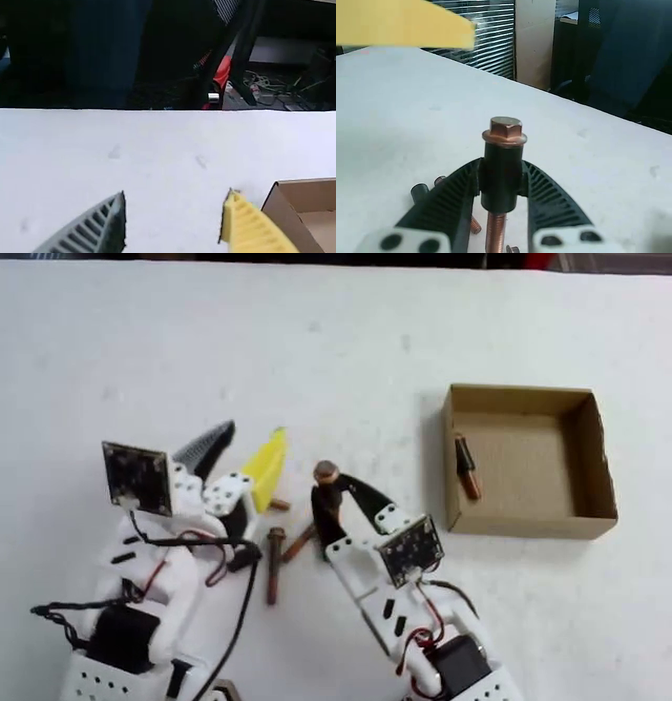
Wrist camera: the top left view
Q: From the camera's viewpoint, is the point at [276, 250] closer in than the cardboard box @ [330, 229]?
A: Yes.
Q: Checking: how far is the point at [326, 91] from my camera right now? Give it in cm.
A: The camera is 214.4 cm from the point at [326, 91].
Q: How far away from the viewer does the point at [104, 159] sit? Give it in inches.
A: The point at [104, 159] sits about 16.6 in away.
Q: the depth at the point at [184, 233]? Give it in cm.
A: Approximately 35.4 cm.
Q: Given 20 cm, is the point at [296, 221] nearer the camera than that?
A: No.
